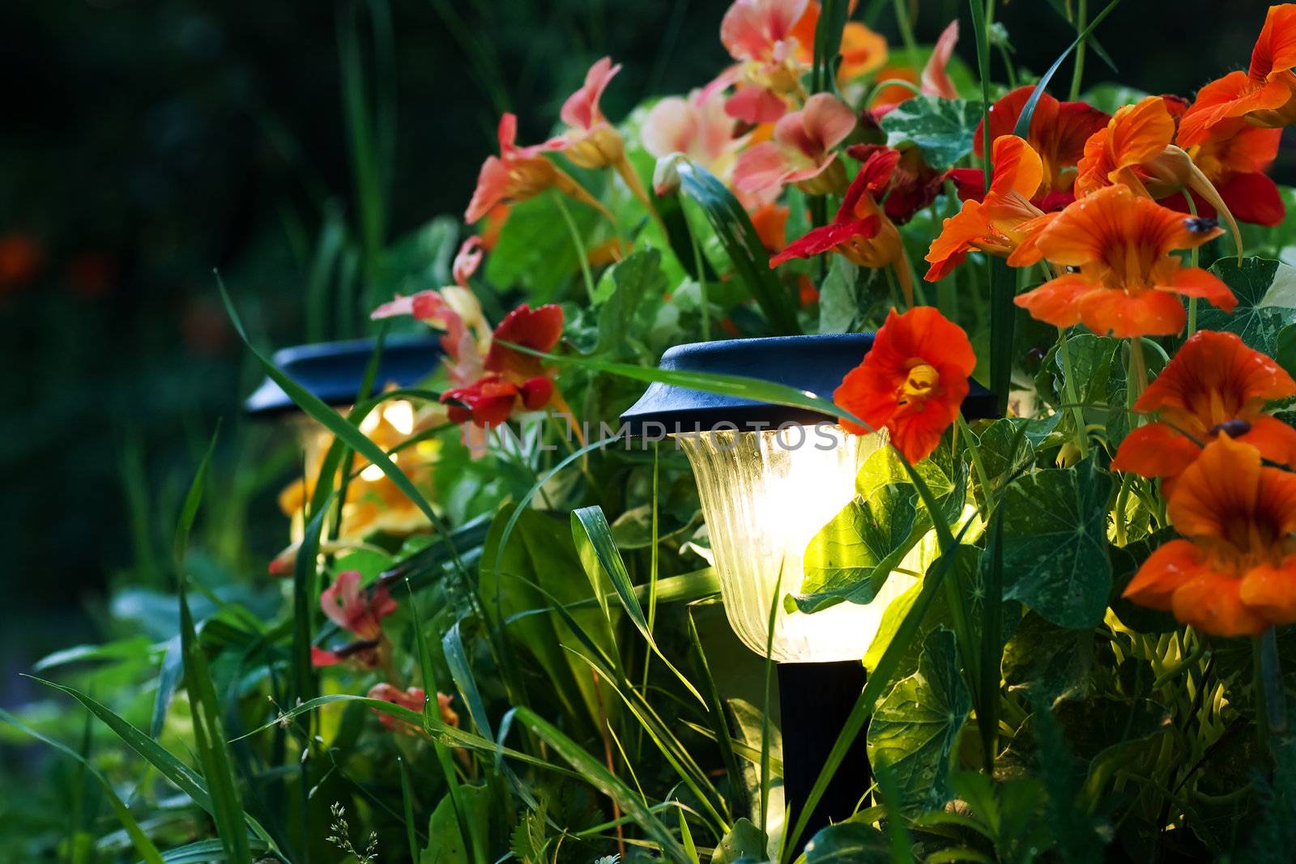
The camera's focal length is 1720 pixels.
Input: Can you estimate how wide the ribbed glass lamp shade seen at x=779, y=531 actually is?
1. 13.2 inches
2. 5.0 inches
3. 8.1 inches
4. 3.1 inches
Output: 4.
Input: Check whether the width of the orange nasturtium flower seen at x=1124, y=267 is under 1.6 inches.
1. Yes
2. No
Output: 2.
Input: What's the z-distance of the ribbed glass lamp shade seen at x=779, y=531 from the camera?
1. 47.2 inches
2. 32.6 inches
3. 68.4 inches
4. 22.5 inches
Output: 4.
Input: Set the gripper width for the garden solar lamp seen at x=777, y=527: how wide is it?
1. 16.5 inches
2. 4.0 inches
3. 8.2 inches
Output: 2.
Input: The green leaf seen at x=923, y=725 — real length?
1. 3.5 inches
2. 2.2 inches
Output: 2.
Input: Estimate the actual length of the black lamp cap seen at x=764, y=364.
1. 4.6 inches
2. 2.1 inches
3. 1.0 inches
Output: 1.
